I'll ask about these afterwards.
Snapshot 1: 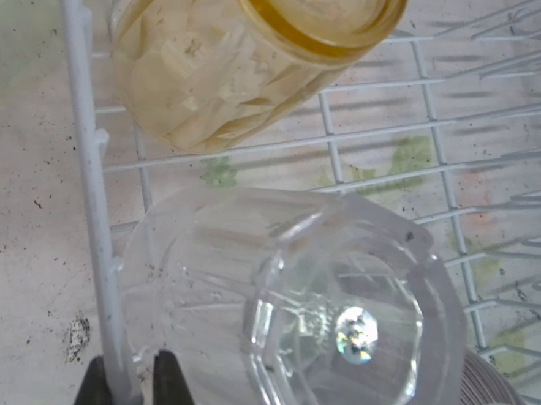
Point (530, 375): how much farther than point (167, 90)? Approx. 224 mm
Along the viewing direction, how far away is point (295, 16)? Approx. 111 mm
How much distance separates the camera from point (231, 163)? Approx. 235 mm
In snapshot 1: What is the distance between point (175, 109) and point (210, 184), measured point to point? Approx. 82 mm
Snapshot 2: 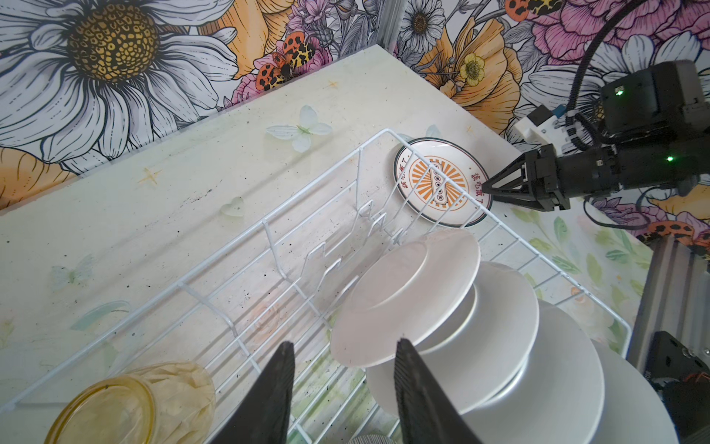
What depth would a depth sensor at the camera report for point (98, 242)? Approx. 324 mm
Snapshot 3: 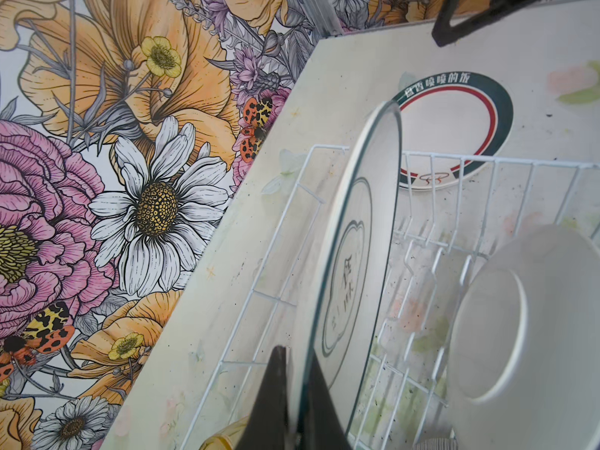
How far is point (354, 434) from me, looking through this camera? Approx. 309 mm
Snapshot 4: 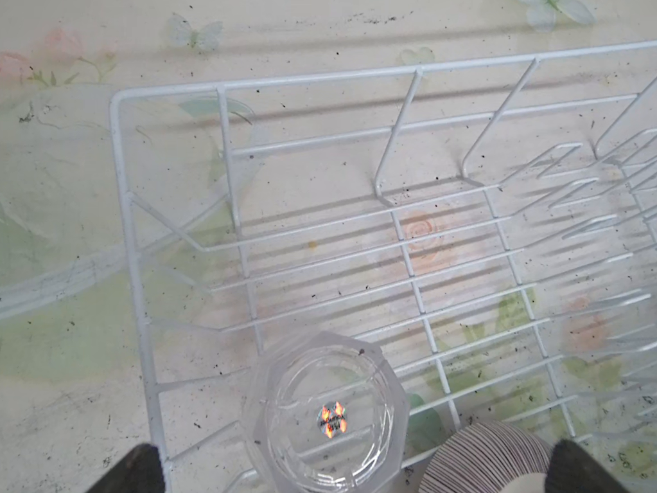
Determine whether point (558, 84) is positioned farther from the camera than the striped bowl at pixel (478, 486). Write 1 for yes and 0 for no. 1
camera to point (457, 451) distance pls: Approx. 258 mm
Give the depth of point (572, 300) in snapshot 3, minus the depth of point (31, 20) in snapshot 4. -185 mm
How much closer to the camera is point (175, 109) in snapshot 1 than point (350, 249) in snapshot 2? 221 mm
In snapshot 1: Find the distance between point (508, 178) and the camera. Approx. 375 mm
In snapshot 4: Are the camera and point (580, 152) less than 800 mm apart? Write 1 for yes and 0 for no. 1
